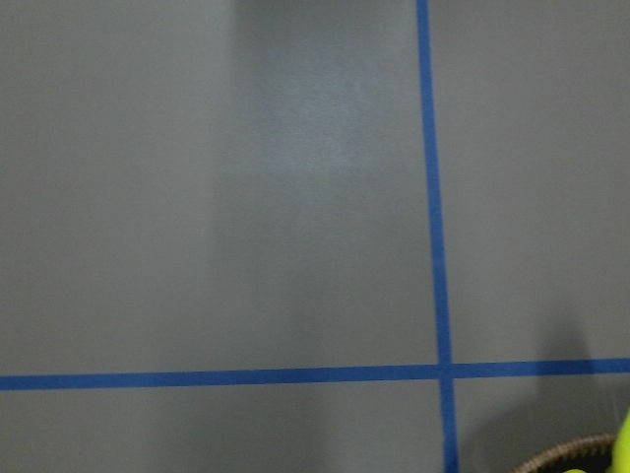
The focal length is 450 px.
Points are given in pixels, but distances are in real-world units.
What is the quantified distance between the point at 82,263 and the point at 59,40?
203 millimetres

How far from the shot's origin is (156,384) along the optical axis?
329mm

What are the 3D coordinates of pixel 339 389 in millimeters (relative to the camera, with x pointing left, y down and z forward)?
(-17, 111, 325)

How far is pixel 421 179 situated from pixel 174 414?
254mm

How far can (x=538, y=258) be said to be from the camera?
0.34 m

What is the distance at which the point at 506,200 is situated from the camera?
353 mm

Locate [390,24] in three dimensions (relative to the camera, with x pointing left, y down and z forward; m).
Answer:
(-0.065, -0.182, 0.391)

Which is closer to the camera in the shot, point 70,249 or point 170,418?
point 170,418

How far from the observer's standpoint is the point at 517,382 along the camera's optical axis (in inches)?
12.71

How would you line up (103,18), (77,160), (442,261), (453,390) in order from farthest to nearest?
(103,18), (77,160), (442,261), (453,390)

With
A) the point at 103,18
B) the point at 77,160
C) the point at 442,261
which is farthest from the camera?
the point at 103,18

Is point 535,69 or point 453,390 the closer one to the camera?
point 453,390

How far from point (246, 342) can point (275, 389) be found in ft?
0.13

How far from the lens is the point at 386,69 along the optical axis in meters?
0.38

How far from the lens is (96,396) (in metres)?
0.33

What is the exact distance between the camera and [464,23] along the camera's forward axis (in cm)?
39.0

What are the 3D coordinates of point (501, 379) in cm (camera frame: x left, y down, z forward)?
(-13.3, 10.3, 32.4)

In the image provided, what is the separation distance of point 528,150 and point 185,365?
1.023 ft

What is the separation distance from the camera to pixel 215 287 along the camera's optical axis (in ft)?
1.13

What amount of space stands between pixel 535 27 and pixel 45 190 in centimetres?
43.0

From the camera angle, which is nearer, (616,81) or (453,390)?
(453,390)

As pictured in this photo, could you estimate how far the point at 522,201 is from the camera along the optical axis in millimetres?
353

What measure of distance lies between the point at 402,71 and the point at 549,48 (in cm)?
12.7
